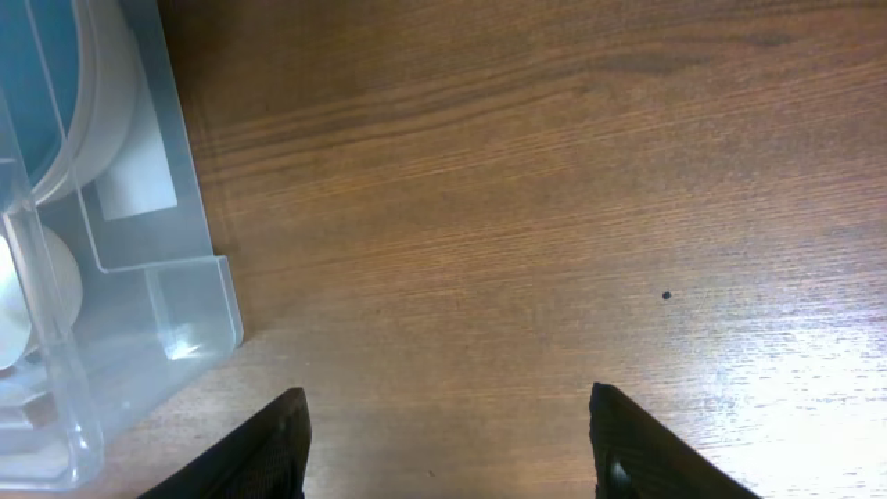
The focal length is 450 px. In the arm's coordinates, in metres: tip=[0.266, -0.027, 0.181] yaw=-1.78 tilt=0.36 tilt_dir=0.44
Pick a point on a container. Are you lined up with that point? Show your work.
Container: pixel (121, 316)
Going straight down, the gripper lands at: (510, 262)
Error right in the image: about -0.274 m
Error up in the image: about -0.047 m
Image right, in the arm's axes = (cos(yaw), sin(yaw)) = (cos(-1.78), sin(-1.78)) = (-0.208, -0.978)
Image up, in the arm's axes = (-sin(yaw), cos(yaw)) = (0.978, -0.208)
Move = error right * image right + error up * image up = -0.274 * (-0.208, -0.978) + (-0.047) * (0.978, -0.208) = (0.011, 0.278) m
New position = tip + move = (0.266, -0.027) + (0.011, 0.278) = (0.277, 0.251) m
Length of the move = sqrt(0.011^2 + 0.278^2) = 0.278 m
Lined up (within 0.02 m)? 0.278 >= 0.02, so no
